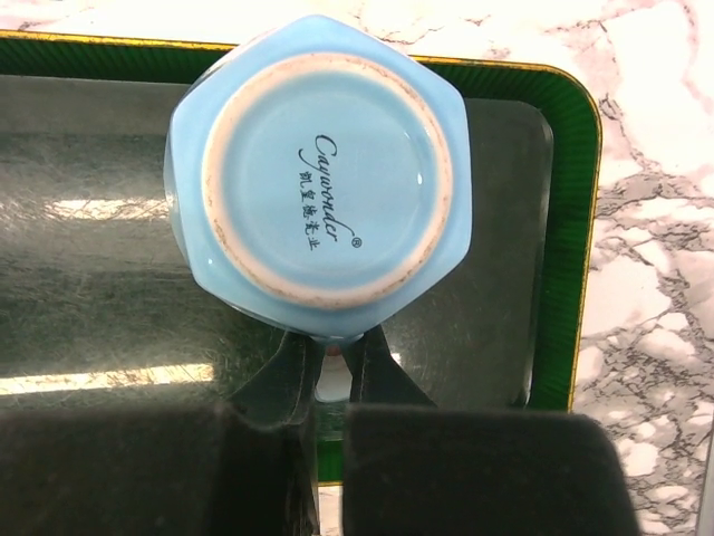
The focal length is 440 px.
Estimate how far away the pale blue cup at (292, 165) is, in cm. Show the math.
Physical size: about 6.9 cm
Edges: (180, 103), (460, 259)
Apparent size = sqrt((460 - 180)^2 + (259 - 103)^2) = 321 px
Distance = focal length * physical size / apparent size = 440 * 6.9 / 321 = 9.5 cm
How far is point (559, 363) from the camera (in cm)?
21.1
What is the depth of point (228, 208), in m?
0.090
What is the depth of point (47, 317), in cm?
18.7
